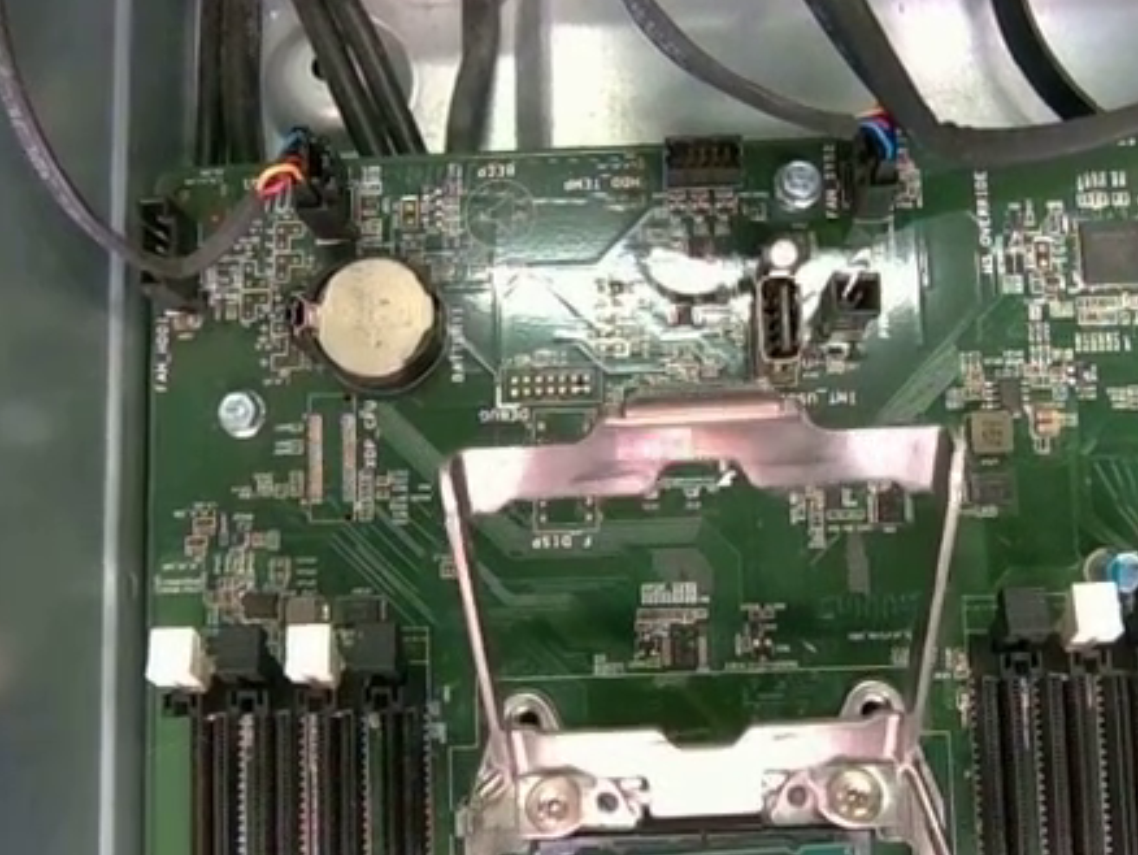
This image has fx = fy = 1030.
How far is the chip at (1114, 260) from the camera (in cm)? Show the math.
Real size ≈ 1.1 cm
Edge pixels: (1114, 219), (1114, 284)
Apparent size = 284 - 219 = 65 px
Depth = focal length * real size / apparent size = 1030 * 1.1 / 65 = 17.4 cm
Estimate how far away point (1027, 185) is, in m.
0.172
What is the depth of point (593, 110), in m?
0.191
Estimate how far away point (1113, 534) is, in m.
0.167
